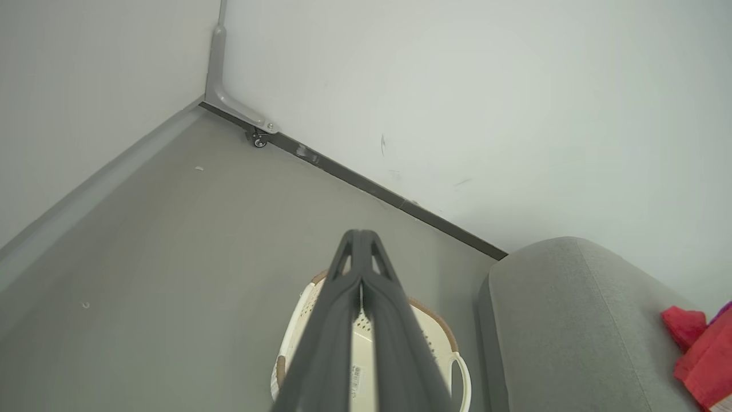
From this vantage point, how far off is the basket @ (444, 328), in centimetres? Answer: approximately 52 cm
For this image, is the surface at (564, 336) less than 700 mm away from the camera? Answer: yes
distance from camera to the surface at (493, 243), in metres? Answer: approximately 1.00 m
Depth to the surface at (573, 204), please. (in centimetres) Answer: approximately 84 cm
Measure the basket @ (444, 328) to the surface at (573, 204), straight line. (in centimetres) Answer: approximately 63 cm
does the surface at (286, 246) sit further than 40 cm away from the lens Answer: yes
